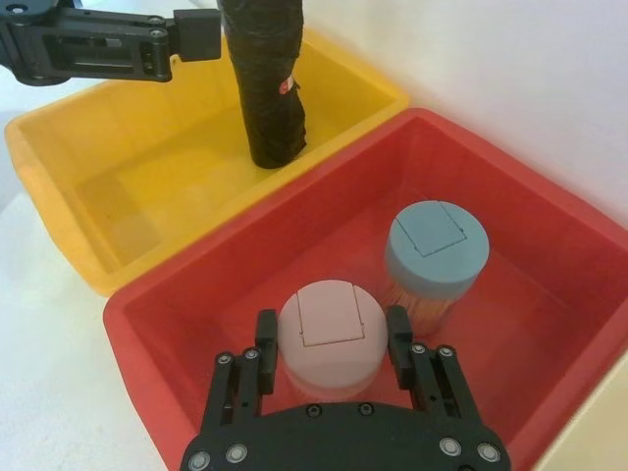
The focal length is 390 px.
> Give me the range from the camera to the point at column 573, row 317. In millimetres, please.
Approx. 252 mm.
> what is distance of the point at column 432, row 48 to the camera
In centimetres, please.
Approx. 28 cm.
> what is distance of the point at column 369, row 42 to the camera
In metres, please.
Approx. 0.32 m.
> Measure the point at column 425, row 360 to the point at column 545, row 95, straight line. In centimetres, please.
Approx. 19 cm.
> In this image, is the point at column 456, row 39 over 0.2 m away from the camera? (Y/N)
Y.
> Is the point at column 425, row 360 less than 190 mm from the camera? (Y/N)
Y.
